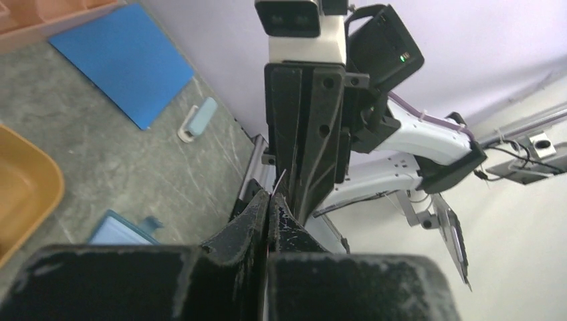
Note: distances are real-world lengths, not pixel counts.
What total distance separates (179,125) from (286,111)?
1.218 ft

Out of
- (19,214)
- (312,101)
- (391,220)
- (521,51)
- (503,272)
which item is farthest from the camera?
(503,272)

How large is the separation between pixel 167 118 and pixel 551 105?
38.10 inches

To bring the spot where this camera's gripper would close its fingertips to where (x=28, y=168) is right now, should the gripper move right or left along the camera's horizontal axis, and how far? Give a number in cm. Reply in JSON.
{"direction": "left", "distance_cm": 23.5}

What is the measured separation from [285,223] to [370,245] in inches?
46.64

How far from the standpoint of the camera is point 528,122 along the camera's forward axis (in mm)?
700

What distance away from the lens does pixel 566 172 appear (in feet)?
1.890

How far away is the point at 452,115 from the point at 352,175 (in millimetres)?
194

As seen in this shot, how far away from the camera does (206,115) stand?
53.7cm

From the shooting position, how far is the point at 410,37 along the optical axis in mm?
253

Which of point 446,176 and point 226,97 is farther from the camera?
point 226,97

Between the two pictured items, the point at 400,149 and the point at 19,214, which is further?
the point at 400,149

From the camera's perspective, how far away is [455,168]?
0.477 meters

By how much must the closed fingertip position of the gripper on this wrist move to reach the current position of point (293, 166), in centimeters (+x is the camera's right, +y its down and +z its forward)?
(1.3, -1.4, 5.4)

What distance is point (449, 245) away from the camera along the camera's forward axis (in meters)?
0.696

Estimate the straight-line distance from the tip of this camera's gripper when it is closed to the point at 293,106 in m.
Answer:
0.082

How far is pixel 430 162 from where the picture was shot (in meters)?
0.489

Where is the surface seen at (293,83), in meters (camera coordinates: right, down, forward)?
(0.008, -0.055, 0.204)

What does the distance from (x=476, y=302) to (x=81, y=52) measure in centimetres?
185.1

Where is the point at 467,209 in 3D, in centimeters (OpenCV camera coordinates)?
(72.8, 18.6, 112.5)

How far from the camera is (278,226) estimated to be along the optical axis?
9.5 cm

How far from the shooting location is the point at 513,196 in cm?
107.8

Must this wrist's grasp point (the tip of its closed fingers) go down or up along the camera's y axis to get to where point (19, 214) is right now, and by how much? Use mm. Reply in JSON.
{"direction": "down", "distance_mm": 30}

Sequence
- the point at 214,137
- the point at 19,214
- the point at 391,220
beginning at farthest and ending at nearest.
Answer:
the point at 391,220 → the point at 214,137 → the point at 19,214

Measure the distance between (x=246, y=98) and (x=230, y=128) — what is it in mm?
116

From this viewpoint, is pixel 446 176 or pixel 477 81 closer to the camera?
pixel 446 176

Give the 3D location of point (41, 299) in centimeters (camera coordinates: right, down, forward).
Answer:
(-2.5, 1.4, 3.0)
